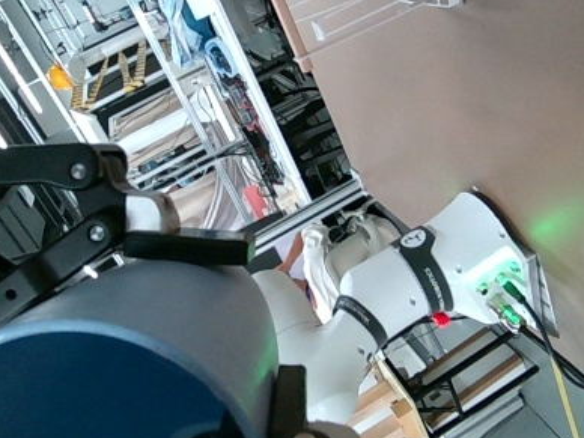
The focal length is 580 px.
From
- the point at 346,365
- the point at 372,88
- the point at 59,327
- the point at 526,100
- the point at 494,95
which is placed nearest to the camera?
the point at 59,327

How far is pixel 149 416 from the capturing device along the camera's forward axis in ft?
0.588

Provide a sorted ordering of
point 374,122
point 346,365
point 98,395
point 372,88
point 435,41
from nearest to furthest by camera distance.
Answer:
point 98,395 → point 435,41 → point 346,365 → point 372,88 → point 374,122

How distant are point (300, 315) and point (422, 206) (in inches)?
17.41

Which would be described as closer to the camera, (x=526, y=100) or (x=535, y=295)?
(x=526, y=100)

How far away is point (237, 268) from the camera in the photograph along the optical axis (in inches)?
7.51

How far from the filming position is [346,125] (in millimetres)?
1447

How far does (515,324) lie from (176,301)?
33.47 inches

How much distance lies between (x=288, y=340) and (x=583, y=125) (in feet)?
1.617

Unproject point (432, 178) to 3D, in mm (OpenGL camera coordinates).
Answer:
(257, 75, -1054)

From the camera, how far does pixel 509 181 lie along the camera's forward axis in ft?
2.535

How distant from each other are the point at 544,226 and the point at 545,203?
0.151 feet

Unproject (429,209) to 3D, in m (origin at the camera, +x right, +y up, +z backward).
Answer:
(0.279, 0.019, -1.173)

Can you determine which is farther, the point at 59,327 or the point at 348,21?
the point at 348,21

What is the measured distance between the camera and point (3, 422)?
0.152m

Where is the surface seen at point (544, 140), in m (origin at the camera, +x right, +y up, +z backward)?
(0.282, 0.088, -0.637)

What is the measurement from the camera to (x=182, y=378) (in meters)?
0.186

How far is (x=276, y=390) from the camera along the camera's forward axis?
149 millimetres

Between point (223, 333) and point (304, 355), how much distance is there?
28.24 inches

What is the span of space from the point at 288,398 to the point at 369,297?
745 mm

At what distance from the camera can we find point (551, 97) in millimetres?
578

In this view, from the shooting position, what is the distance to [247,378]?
129mm

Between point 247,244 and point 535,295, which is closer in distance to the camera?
point 247,244
